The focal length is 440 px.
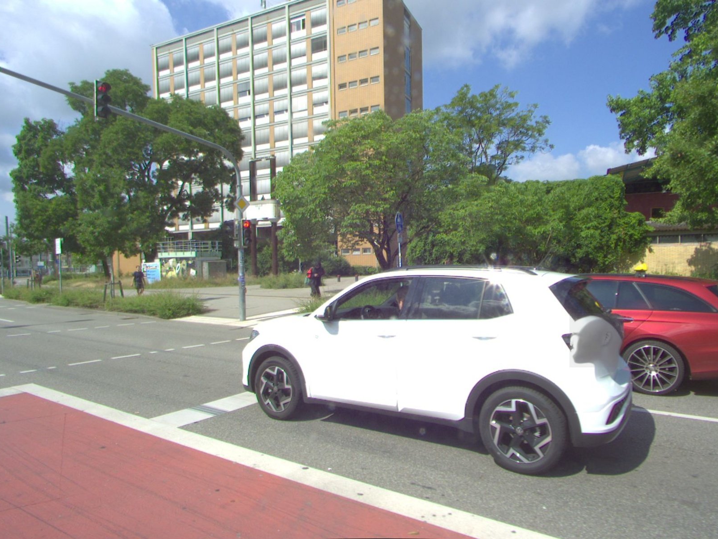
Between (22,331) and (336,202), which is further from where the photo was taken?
(336,202)

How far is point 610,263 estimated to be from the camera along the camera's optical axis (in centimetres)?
2457

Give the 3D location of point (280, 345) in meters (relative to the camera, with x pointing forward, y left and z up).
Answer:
(4.63, 0.82, -0.76)

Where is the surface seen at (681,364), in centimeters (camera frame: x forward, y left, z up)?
(513, -391, -111)

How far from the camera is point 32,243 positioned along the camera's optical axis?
2819 centimetres

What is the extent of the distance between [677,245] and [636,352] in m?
22.5

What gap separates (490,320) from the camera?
3500mm

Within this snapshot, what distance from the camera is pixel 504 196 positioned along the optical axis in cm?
1967

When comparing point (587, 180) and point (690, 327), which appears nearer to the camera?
point (690, 327)

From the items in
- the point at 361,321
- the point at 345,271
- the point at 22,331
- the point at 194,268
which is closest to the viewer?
the point at 361,321

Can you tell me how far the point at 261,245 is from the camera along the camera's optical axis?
46.4 metres

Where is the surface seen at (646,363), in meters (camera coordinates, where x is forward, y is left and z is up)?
(5.32, -3.59, -1.13)

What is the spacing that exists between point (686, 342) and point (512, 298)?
322 centimetres

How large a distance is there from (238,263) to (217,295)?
21.9 meters

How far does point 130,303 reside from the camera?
18.1 metres

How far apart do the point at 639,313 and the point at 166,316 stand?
48.4 feet

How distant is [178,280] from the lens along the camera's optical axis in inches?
1343

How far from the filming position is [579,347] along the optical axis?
3.23 m

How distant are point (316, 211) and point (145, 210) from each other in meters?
28.4

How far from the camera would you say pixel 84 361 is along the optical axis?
815cm

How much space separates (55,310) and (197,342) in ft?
45.8

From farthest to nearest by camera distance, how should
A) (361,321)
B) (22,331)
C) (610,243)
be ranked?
1. (610,243)
2. (22,331)
3. (361,321)

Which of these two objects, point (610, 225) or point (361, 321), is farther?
point (610, 225)
